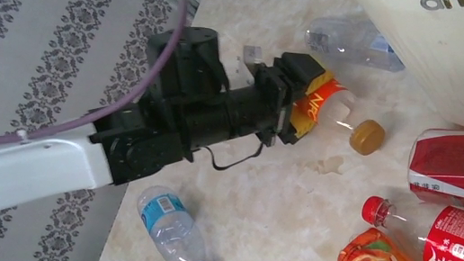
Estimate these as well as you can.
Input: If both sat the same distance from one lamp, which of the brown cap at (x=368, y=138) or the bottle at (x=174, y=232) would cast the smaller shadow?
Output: the brown cap
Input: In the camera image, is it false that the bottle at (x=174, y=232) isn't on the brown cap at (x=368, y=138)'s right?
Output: no
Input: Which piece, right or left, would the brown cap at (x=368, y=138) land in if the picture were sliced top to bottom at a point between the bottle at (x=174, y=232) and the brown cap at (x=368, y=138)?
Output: right
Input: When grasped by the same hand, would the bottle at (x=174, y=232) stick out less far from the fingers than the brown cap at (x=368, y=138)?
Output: no
